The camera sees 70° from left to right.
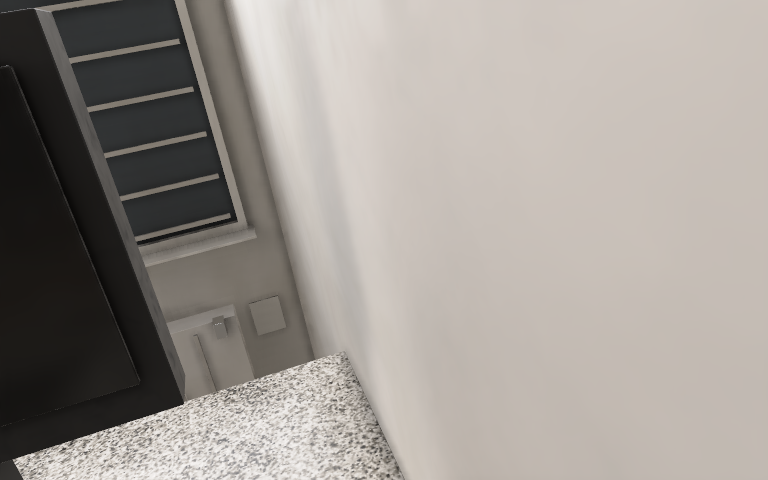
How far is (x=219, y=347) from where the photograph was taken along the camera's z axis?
204.8 centimetres

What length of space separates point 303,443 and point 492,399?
612mm

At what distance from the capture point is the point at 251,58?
136.3 cm

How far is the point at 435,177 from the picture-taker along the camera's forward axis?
0.325 meters

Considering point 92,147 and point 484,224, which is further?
point 92,147

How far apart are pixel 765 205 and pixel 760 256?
1.3cm

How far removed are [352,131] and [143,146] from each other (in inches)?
62.20

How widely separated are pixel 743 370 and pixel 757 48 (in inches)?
3.14

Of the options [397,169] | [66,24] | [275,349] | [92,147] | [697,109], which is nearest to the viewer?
[697,109]

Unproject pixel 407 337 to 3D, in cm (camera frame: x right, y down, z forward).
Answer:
(2.2, 9.1, 51.4)

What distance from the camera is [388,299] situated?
0.550 meters

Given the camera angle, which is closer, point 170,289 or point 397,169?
point 397,169

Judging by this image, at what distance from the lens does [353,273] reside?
72.1cm

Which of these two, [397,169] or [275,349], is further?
[275,349]

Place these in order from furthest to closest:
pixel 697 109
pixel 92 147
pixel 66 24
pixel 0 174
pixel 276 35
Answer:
pixel 66 24 → pixel 276 35 → pixel 92 147 → pixel 0 174 → pixel 697 109

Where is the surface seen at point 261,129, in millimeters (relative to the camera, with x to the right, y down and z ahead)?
(-381, -344, 1718)

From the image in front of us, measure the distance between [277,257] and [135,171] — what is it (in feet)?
1.968

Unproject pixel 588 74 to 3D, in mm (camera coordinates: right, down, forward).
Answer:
(63, -51, 170)

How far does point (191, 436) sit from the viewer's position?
930 millimetres

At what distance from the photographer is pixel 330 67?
20.51 inches

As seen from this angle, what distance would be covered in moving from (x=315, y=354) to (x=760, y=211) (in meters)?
2.193

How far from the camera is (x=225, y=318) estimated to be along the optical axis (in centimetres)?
201.9

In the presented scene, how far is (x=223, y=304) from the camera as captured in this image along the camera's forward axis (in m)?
2.178
